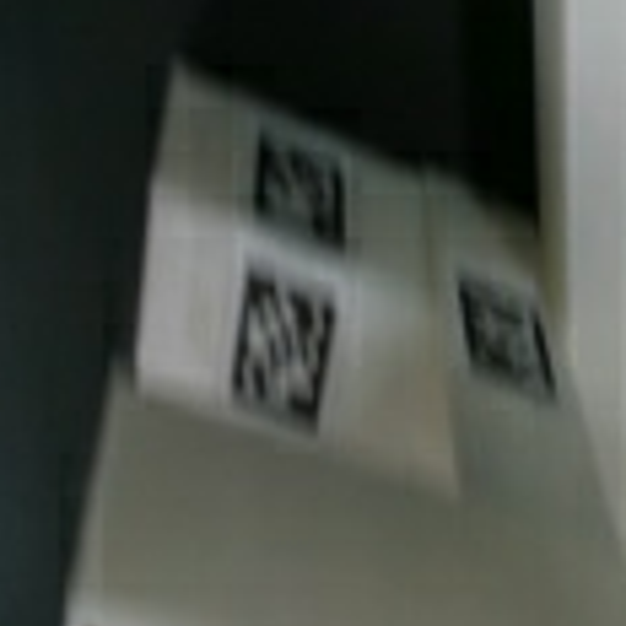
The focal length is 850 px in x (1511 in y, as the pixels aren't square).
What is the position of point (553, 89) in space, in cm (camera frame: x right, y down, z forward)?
(5.2, -2.7, 18.0)

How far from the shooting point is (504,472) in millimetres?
156

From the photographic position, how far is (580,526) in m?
0.153

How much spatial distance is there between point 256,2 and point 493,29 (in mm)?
56

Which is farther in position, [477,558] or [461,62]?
[461,62]

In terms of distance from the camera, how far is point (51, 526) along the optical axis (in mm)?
238

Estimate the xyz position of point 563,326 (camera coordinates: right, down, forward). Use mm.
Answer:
(56, 2, 186)

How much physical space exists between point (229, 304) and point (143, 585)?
66 millimetres

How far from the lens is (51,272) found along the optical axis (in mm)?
217

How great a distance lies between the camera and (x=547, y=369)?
17.9cm

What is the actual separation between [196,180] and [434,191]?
0.059 metres

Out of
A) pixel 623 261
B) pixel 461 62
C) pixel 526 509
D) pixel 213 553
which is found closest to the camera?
pixel 213 553

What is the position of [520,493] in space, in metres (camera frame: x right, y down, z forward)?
(0.038, 0.019, 0.155)

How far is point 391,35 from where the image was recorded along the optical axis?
200mm

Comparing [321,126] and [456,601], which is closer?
[456,601]

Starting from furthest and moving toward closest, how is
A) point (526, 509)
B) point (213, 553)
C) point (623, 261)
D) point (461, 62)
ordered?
point (461, 62)
point (623, 261)
point (526, 509)
point (213, 553)

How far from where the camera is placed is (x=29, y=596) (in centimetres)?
24.4

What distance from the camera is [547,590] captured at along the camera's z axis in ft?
0.460

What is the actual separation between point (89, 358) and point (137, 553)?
10.8 cm

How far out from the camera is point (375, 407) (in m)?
0.186

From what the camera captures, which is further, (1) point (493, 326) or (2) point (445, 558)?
(1) point (493, 326)
